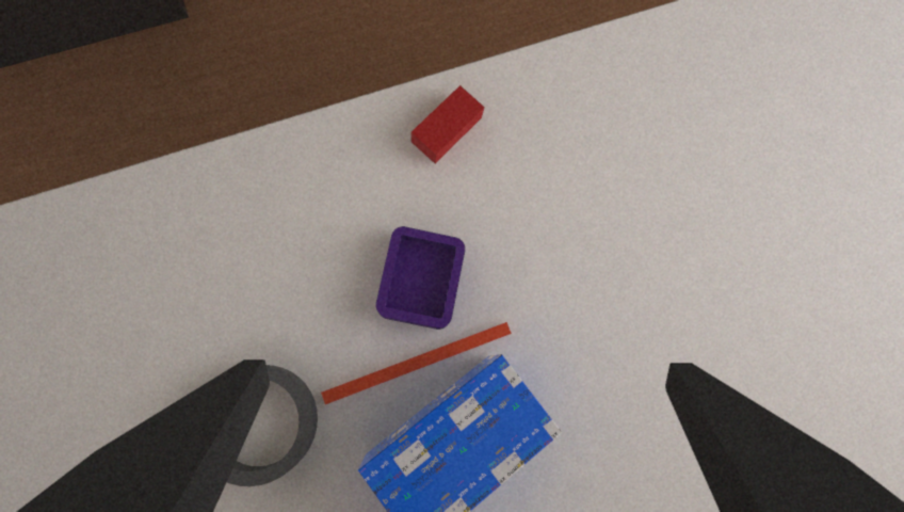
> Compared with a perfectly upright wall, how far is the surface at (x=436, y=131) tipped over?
About 90°.
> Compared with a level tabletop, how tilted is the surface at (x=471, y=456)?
About 0°.
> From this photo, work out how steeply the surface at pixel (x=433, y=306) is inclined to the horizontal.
About 0°.
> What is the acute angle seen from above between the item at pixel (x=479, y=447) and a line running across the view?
About 38°.
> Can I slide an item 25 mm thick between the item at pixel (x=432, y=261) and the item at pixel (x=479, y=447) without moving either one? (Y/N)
Y.
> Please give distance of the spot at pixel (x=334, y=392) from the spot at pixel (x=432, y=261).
About 149 mm.
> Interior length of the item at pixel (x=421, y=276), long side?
About 69 mm.
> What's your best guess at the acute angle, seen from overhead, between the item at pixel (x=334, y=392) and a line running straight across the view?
About 21°.
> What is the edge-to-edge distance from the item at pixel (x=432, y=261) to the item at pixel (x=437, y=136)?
About 76 mm.
